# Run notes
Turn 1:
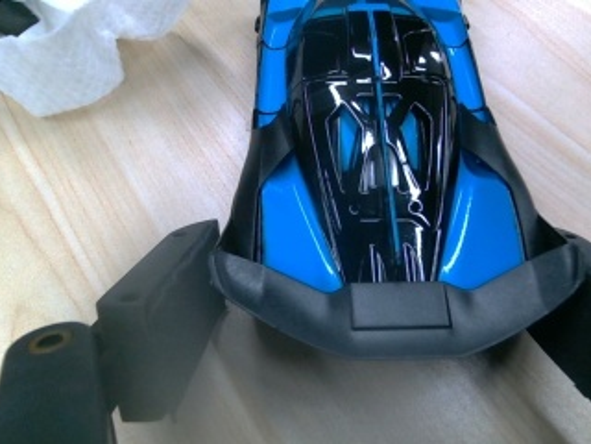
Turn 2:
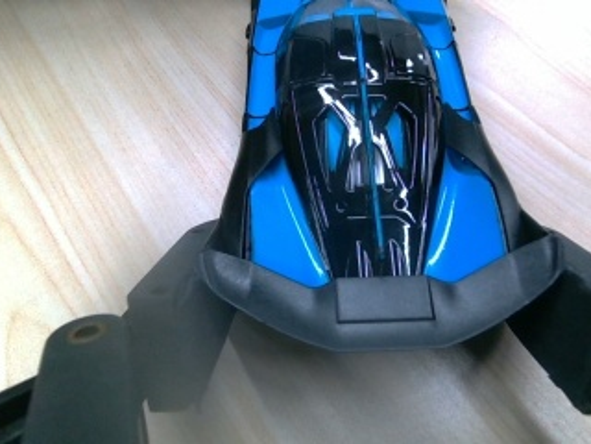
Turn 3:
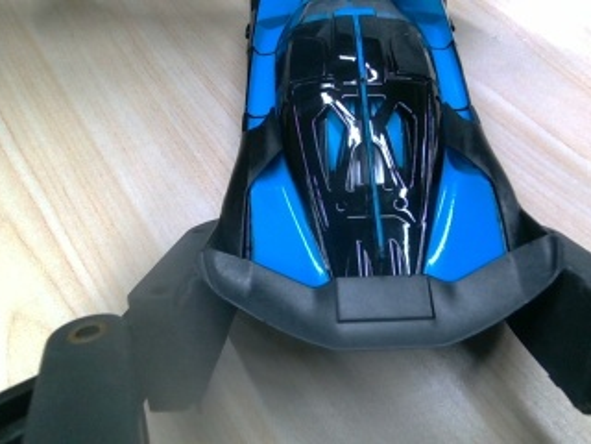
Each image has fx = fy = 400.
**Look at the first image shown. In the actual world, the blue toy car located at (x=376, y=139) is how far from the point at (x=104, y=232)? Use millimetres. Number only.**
83

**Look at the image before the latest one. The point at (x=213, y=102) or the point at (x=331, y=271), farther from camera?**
point at (x=213, y=102)

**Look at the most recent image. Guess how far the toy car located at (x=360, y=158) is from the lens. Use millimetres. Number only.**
90

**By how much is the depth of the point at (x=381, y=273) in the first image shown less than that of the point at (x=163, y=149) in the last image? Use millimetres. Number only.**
60

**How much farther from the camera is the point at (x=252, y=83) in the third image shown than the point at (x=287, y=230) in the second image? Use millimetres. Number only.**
30

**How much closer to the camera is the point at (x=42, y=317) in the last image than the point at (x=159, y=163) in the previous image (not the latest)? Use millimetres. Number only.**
23

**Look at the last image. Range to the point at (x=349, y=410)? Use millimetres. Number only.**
92

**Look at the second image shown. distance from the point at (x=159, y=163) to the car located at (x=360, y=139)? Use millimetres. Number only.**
73

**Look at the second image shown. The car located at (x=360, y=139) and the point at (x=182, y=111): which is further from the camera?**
point at (x=182, y=111)

